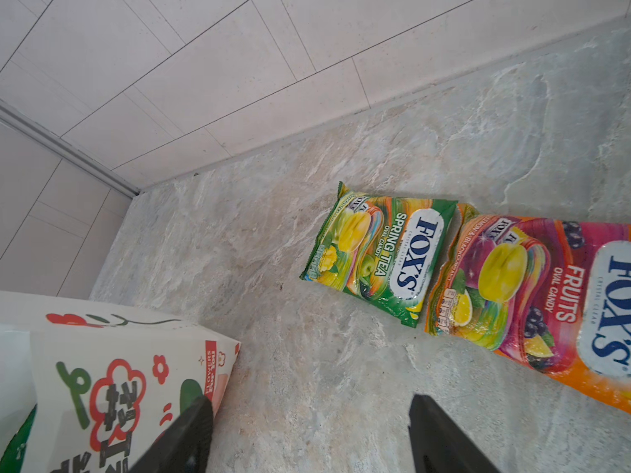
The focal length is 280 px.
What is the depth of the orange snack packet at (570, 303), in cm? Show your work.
Real size ≈ 12.0 cm
Opposite edges: (546, 374), (599, 223)
Size in the image = √((599 − 546)² + (374 − 223)²) = 160 px
Depth = focal length × real size ÷ size in the image = 280 × 12.0 ÷ 160 = 21.0 cm
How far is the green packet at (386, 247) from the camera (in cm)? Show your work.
Real size ≈ 13.9 cm
Opposite edges: (322, 224), (434, 264)
Size in the image = √((434 − 322)² + (264 − 224)²) = 119 px
Depth = focal length × real size ÷ size in the image = 280 × 13.9 ÷ 119 = 32.7 cm
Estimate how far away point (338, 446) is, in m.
0.278
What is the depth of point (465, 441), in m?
0.070
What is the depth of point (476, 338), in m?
0.236
